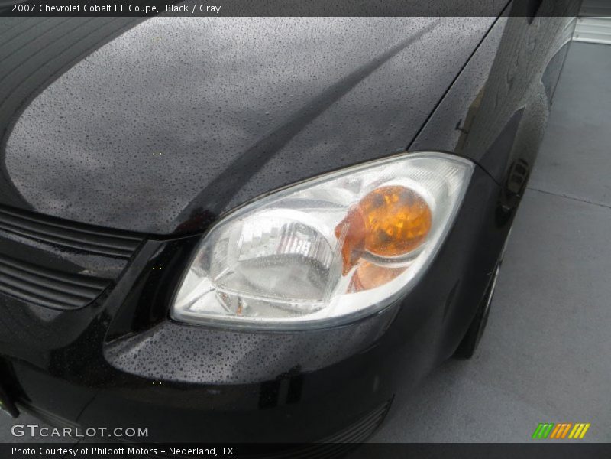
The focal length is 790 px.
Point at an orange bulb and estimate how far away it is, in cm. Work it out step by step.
Pixel: (384, 225)
Opposite edges: (341, 247), (426, 203)
Apparent size = sqrt((426 - 341)^2 + (247 - 203)^2) = 96 px
Actual size ≈ 12.7 cm
Depth = focal length * actual size / apparent size = 790 * 12.7 / 96 = 104.5 cm
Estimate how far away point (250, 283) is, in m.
1.055
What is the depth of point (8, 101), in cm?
117.4
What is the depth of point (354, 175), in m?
1.059
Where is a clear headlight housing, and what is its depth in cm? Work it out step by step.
Pixel: (324, 246)
Opposite edges: (171, 310), (467, 184)
Apparent size = sqrt((467 - 171)^2 + (310 - 184)^2) = 322 px
Actual size ≈ 42.7 cm
Depth = focal length * actual size / apparent size = 790 * 42.7 / 322 = 104.8 cm
